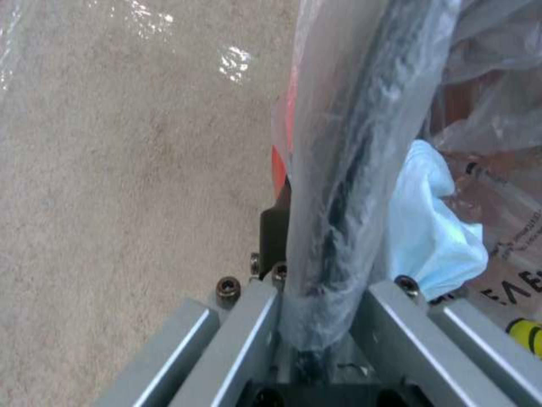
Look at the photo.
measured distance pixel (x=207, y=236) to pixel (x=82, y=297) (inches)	7.4
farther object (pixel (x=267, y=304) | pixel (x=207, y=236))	pixel (x=207, y=236)
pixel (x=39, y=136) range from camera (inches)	15.9
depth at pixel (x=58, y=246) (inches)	15.5
